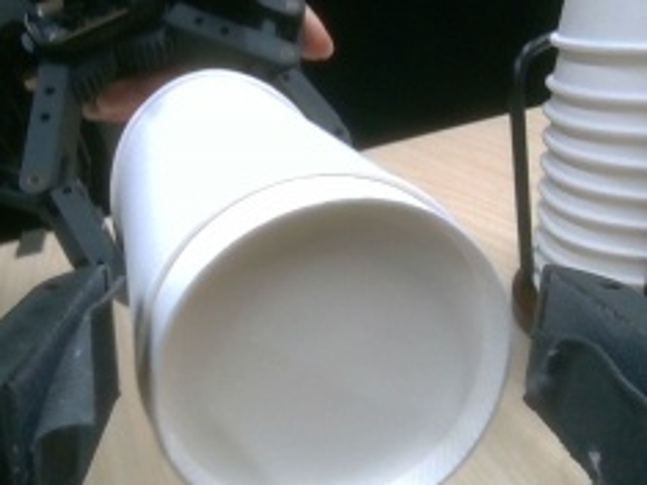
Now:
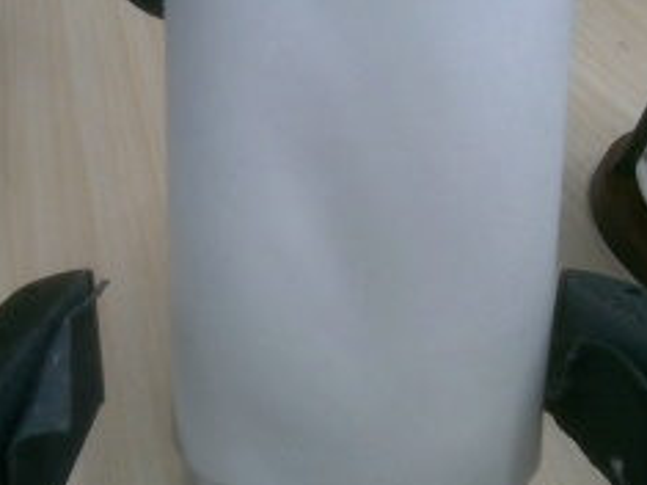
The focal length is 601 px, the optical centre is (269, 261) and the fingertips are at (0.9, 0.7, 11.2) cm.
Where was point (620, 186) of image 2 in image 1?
[528, 295]
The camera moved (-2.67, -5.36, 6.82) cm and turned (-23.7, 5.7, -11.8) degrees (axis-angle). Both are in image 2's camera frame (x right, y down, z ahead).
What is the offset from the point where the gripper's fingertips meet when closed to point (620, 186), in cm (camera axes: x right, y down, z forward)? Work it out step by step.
Same point in image 1: (528, 295)
Lens distortion: small
Corrected for the turn = (528, 295) rotated by (23.7, -5.7, 11.8) degrees = (483, 91)
Disparity in x = 483 - 620 = -137 px
Pixels from centre = 483 - 269 = 214 px
Depth = (focal length × move right - pixels from centre × move ahead) / disparity = (601 × (-2.67) - 214 × 6.82) / (-137) = (-1604.67 - 1459.48) / (-137) = -3064.15 / (-137) = 22.4 cm
Right of the camera ≈ 13.3 cm
Down from the camera ≈ -2.8 cm
From the fingertips = (right, down, depth) - fingertips = (13.3, -2.8, 22.4) - (0.9, 0.7, 11.2) = (12.4, -3.5, 11.2) cm
Between the fingers? no
